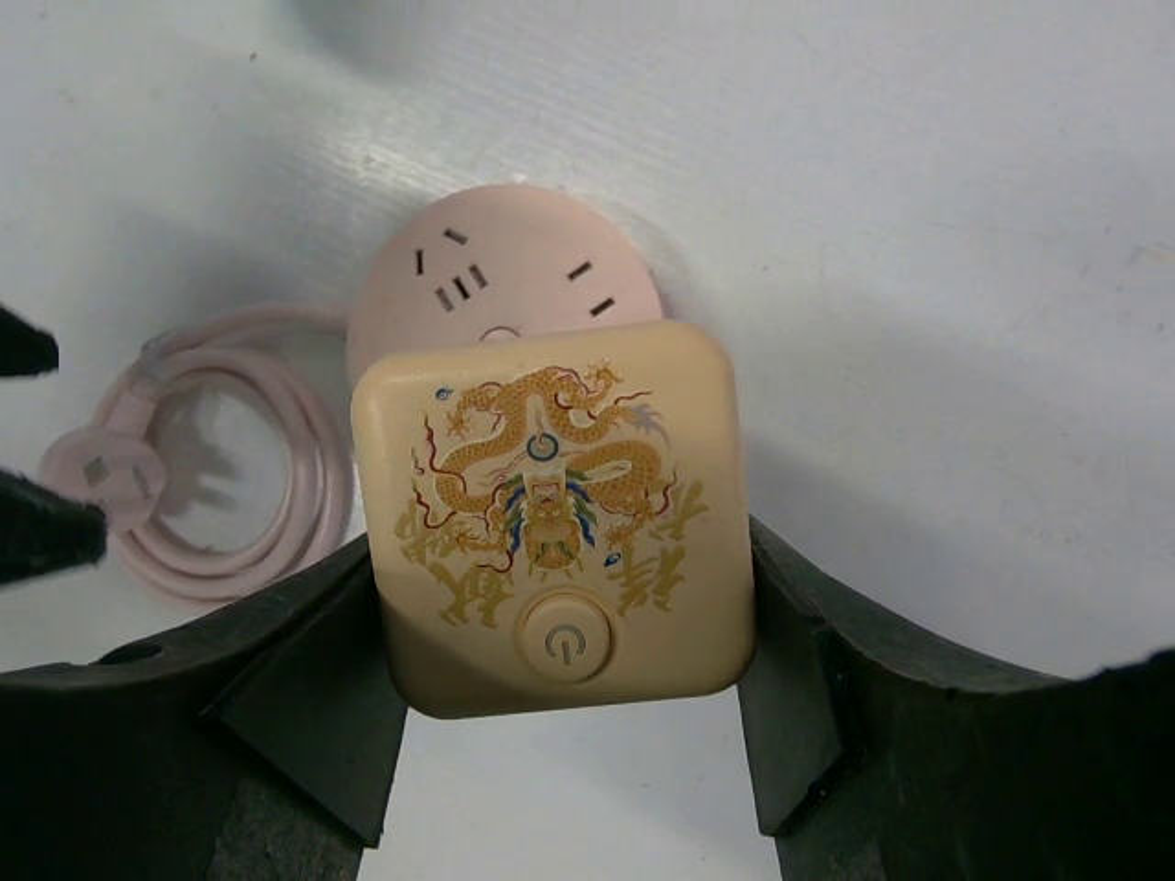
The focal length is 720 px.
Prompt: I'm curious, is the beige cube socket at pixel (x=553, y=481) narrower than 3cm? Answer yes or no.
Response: no

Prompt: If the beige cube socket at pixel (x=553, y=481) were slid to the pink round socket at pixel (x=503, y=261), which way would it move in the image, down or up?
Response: up

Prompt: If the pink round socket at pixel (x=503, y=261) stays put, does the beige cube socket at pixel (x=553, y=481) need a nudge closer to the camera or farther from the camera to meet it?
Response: farther

